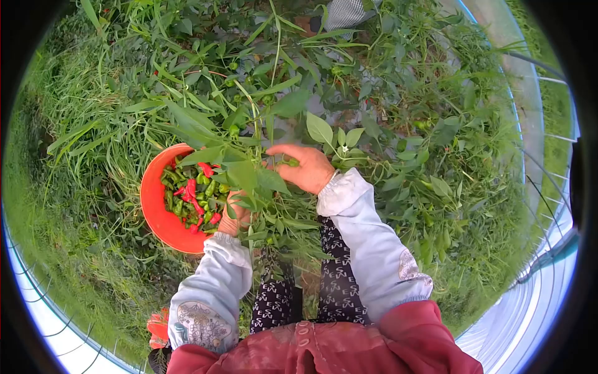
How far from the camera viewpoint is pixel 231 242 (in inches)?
13.20

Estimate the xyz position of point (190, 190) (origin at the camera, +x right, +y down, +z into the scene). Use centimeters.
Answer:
(-30.2, 1.3, 50.4)

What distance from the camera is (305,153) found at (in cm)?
30.5

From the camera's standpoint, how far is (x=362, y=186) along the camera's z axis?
11.27 inches

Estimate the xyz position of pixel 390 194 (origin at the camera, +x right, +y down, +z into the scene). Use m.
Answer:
(0.225, 0.021, 0.405)

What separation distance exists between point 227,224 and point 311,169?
0.19 meters

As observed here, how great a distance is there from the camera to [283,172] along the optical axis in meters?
0.32

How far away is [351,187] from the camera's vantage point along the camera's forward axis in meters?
0.28

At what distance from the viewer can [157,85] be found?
34.5cm

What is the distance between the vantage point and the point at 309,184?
30.7 cm

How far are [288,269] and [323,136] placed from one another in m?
0.41

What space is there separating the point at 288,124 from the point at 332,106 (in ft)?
0.70

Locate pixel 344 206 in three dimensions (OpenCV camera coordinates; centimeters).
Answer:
(7.6, 3.2, 28.2)

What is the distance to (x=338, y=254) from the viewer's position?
0.43m

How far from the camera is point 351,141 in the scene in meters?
0.35
